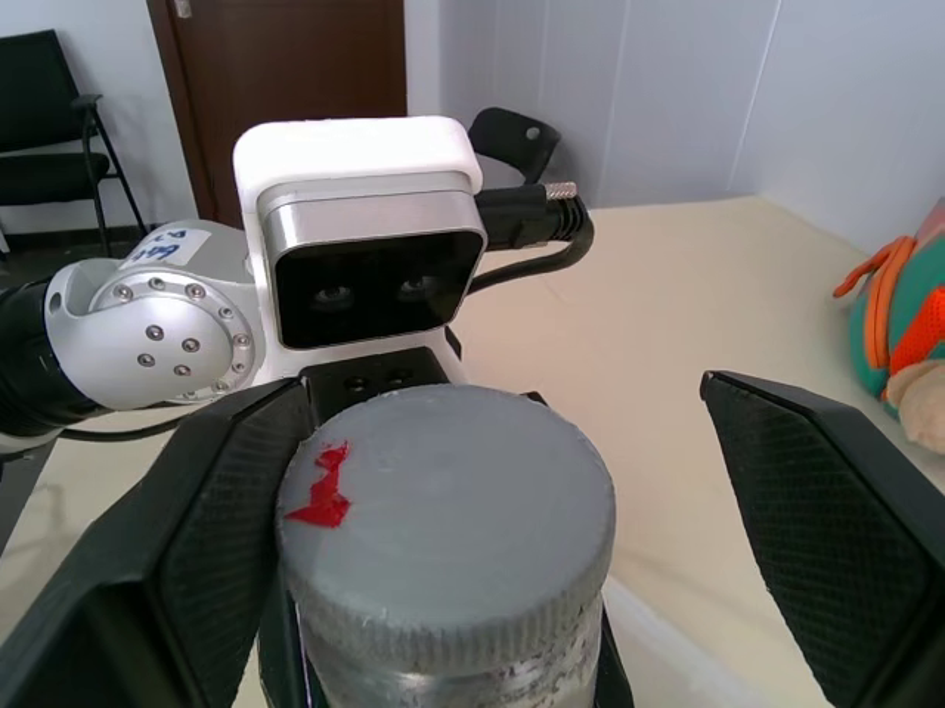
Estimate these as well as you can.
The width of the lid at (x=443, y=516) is 4.4 cm.
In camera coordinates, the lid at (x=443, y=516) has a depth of 7.6 cm.
